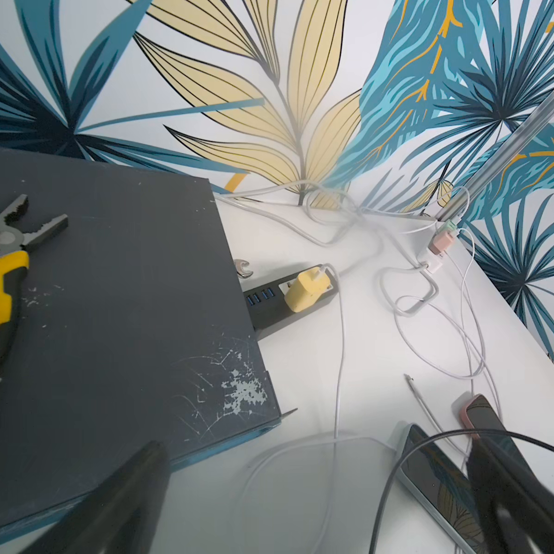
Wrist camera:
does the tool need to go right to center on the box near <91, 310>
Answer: no
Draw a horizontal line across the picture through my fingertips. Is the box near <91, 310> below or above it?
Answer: Above.
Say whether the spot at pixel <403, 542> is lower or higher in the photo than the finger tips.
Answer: Lower.
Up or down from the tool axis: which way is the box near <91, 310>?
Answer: Down.
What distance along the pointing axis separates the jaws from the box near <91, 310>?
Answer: 5.7 inches forward.
